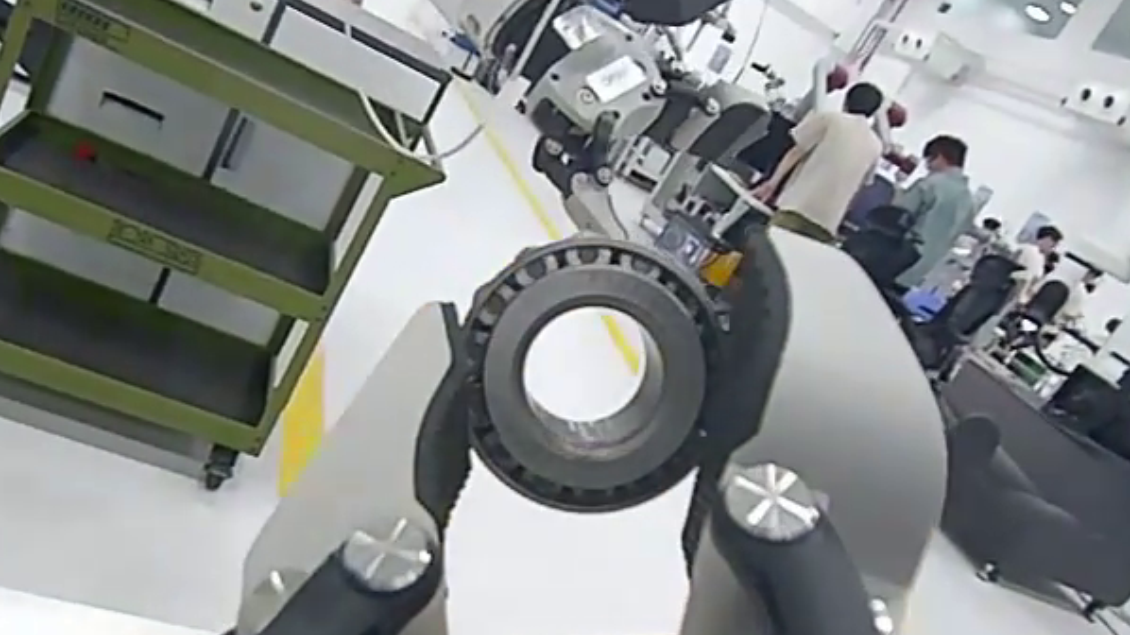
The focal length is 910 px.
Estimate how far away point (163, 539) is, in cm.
153.4
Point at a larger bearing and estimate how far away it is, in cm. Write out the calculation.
Location: (616, 460)
Edge pixels: (593, 239), (593, 511)
Apparent size = 511 - 239 = 272 px
Real size ≈ 3.7 cm
Depth = focal length × real size / apparent size = 910 × 3.7 / 272 = 12.4 cm
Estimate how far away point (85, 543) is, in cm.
144.3
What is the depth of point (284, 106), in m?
1.424
